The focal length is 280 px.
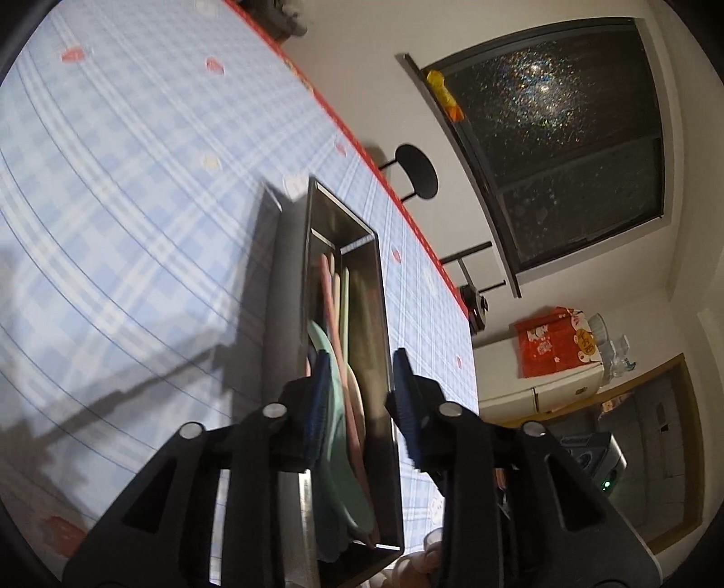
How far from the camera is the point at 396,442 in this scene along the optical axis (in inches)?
7.09

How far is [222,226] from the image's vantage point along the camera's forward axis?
0.547 ft

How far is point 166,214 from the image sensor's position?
0.130 metres

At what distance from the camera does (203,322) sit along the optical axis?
13.6 cm

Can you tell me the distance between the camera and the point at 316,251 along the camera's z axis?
0.811 feet

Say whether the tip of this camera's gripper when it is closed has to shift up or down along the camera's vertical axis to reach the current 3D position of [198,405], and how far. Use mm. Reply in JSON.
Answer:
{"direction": "down", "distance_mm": 24}

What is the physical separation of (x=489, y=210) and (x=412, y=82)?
29.06 inches

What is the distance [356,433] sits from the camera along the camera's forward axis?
6.81 inches

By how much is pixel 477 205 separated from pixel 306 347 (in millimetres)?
1376

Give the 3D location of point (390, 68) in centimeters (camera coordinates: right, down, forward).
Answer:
(11.3, -89.0, 85.6)

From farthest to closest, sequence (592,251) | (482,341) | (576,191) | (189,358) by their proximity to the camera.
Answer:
(482,341) > (592,251) > (576,191) > (189,358)

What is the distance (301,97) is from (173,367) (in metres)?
0.387

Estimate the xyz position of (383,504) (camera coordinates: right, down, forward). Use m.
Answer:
(0.015, 0.154, 0.157)

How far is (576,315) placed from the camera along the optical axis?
153.9 centimetres

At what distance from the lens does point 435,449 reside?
65 millimetres

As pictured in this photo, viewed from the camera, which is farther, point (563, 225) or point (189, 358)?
point (563, 225)

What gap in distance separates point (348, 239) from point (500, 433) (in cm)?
22.8

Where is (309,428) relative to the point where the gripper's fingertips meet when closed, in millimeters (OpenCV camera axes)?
(-15, 5, -58)

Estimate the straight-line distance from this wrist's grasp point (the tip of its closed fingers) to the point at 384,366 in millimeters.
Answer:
82

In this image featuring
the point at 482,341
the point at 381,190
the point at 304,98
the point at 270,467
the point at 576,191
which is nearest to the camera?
the point at 270,467

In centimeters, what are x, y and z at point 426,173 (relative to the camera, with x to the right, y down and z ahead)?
(25.2, -45.6, 100.5)

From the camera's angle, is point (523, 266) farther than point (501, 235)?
Yes

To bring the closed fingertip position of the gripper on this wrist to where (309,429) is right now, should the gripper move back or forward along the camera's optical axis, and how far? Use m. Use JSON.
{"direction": "back", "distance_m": 0.058}

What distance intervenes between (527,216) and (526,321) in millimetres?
802

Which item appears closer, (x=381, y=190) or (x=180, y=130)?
(x=180, y=130)

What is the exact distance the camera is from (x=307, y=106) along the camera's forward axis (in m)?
0.338

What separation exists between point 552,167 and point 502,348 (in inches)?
49.77
